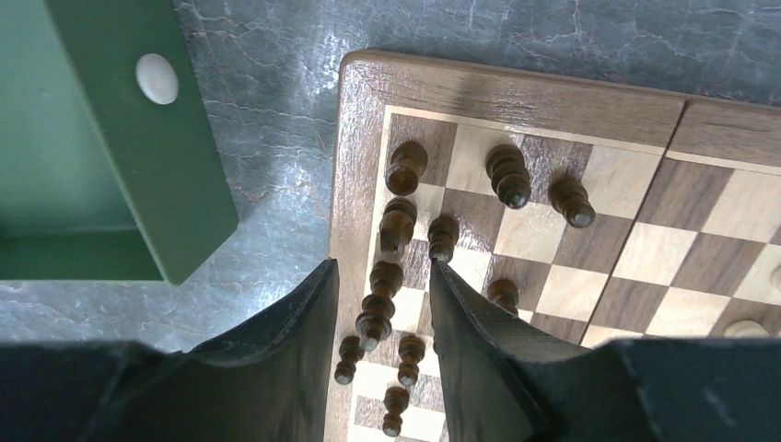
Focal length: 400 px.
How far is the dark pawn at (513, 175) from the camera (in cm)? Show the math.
Physical size ≈ 1.4 cm
Edge pixels: (491, 183), (527, 171)
Size in pixels = √((527 − 491)² + (183 − 171)²) = 38 px
Depth = focal length × physical size ÷ size in pixels = 400 × 1.4 ÷ 38 = 14.7 cm
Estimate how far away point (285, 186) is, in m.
0.230
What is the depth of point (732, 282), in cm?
18.8
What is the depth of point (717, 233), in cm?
17.8
